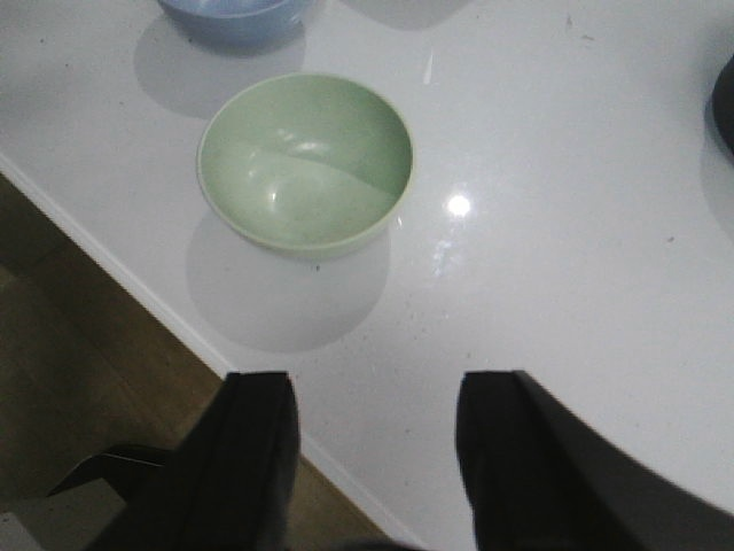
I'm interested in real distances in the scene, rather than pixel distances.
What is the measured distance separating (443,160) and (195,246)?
186 millimetres

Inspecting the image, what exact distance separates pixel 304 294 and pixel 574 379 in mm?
175

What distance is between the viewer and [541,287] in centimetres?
37.0

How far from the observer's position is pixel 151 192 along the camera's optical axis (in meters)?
0.400

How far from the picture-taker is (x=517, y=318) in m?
0.361

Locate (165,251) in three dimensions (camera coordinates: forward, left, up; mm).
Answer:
(380, 132, 7)

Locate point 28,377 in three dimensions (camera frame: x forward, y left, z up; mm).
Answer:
(1129, 664, -227)

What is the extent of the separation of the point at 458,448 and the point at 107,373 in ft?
3.824

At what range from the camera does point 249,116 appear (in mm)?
371

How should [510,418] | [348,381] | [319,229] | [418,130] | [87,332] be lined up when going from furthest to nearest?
[87,332] → [418,130] → [319,229] → [348,381] → [510,418]

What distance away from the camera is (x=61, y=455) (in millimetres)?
1067

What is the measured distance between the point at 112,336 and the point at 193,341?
913 millimetres

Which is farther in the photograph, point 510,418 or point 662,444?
point 662,444

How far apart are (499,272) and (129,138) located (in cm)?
28.4

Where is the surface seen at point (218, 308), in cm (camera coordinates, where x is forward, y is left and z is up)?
(36.3, 9.3, -3.0)

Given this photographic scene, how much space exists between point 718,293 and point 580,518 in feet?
1.170

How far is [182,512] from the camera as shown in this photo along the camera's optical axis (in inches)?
2.99

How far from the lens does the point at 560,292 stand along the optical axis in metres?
0.369

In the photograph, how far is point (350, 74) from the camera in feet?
1.467

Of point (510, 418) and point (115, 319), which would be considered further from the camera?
point (115, 319)

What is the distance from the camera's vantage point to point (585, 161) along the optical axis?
413 millimetres

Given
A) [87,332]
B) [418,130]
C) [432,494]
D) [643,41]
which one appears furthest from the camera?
[87,332]

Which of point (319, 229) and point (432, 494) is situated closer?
point (432, 494)
